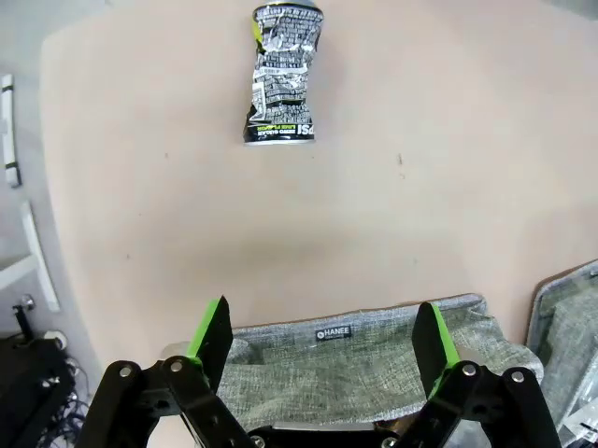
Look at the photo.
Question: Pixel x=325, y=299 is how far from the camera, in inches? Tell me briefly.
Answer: Approximately 11.6 inches.

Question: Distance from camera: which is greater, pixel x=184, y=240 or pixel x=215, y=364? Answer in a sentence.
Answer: Pixel x=184, y=240 is the more distant one.

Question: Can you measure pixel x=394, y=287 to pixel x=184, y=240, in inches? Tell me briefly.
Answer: Best guess: 7.5 inches.

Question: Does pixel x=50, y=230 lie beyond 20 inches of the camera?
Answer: No.

